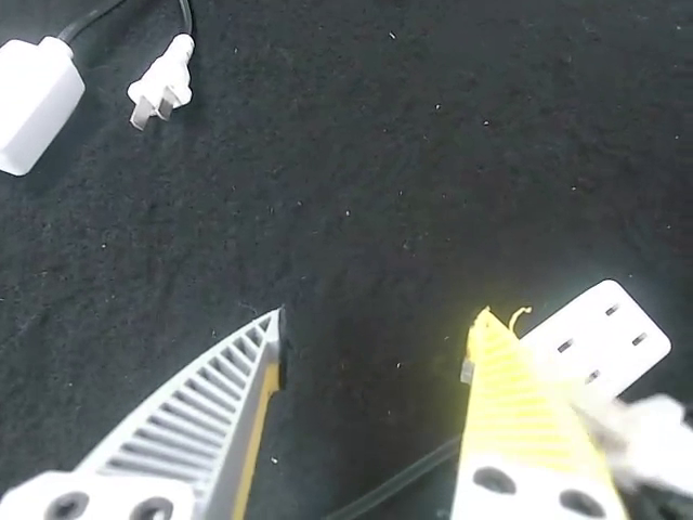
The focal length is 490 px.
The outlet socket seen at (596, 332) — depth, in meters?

0.159 meters.

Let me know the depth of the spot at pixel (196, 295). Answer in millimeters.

177 millimeters.

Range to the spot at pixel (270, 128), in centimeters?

21.2 centimeters.

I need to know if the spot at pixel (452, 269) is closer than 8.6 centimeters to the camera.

No.

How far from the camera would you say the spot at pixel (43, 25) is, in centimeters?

22.6 centimeters.

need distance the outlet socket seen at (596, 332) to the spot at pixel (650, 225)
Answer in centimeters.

7.2 centimeters.

